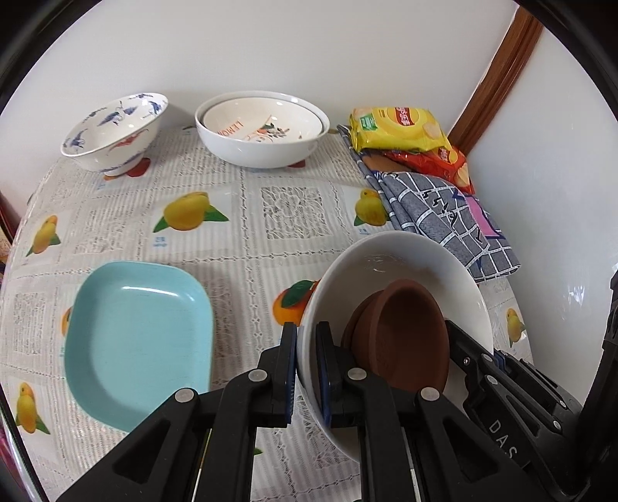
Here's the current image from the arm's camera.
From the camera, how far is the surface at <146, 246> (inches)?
8.5 inches or so.
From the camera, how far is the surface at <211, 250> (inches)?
9.3 inches or so.
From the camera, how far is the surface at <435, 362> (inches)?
4.6 inches or so.
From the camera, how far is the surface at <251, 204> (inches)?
10.8 inches or so.
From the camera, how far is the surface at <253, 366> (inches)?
7.6 inches or so.
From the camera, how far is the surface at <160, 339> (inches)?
6.8 inches or so.
